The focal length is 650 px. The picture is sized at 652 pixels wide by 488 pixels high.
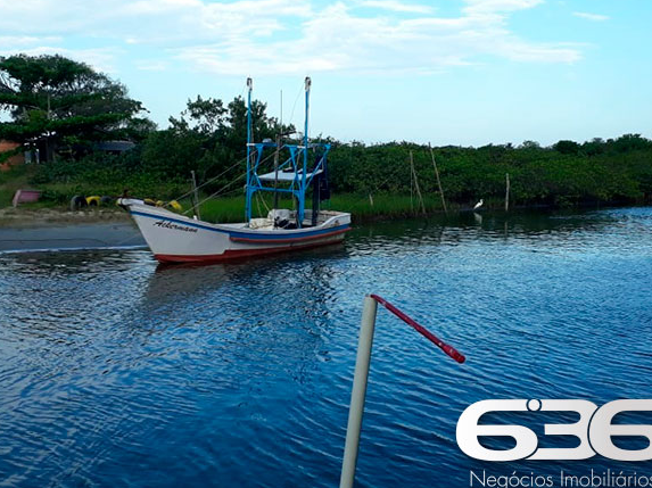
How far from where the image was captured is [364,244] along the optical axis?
36931 millimetres

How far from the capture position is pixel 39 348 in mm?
16058

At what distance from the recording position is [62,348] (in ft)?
52.8

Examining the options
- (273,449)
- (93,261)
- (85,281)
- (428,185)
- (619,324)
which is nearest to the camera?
(273,449)

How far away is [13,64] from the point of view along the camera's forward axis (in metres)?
51.6

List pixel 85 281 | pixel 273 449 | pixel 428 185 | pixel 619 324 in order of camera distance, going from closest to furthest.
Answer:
pixel 273 449 < pixel 619 324 < pixel 85 281 < pixel 428 185

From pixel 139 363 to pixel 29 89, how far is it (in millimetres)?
46947

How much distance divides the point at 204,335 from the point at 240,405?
5.27 m

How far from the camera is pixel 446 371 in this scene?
14.7m

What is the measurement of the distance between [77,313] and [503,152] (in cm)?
6749

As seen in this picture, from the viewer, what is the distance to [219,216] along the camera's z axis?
3782 cm

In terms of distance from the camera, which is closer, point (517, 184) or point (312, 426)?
point (312, 426)

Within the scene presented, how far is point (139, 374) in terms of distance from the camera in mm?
14451

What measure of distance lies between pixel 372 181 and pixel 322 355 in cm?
4042

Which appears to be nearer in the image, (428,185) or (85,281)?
(85,281)

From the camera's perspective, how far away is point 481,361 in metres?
15.2

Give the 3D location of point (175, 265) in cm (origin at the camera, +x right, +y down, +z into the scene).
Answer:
(-656, 94, 2857)

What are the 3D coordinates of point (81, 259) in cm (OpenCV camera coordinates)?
(-1086, 71, 2911)

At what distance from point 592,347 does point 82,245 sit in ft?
82.2

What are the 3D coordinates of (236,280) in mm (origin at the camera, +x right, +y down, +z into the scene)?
(-3539, 1434, 25709)

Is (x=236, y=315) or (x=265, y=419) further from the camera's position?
(x=236, y=315)

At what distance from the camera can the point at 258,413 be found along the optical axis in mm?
12438

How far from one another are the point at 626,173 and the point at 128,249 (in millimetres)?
60637
